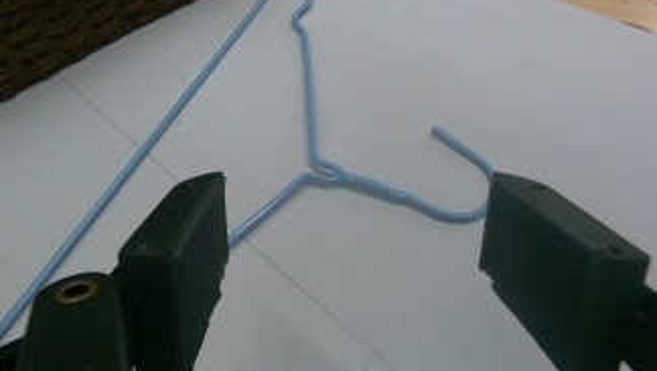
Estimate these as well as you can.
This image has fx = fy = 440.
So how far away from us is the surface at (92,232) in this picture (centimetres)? Approximately 22.6 cm.
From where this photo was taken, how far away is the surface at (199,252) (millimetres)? Its depth is about 80 mm.
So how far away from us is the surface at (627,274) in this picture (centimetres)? Close to 6.9 cm.
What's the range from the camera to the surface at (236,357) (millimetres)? 187 mm.
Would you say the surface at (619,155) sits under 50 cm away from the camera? yep
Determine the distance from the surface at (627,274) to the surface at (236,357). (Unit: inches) About 6.2 in apart.
